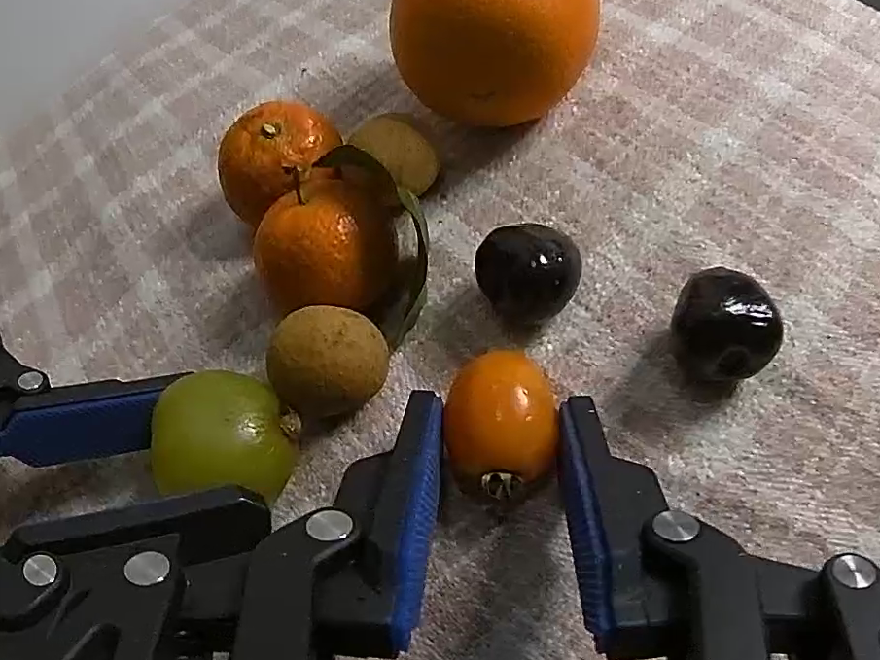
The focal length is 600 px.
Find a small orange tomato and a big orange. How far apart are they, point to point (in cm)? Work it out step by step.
Small orange tomato: at (502, 430), depth ≈ 11.0 cm
Big orange: at (497, 0), depth ≈ 14.9 cm
Difference across the image ≈ 10.1 cm
Depth difference = 14.9 − 11.0 = 3.9 cm
Total distance = √(difference across the image² + depth difference²) = √(10.1² + 3.9²) = 10.8 cm
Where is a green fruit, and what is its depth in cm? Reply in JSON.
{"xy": [222, 430], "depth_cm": 10.7}
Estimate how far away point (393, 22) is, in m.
0.168
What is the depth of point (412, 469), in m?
0.093
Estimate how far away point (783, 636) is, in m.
0.064
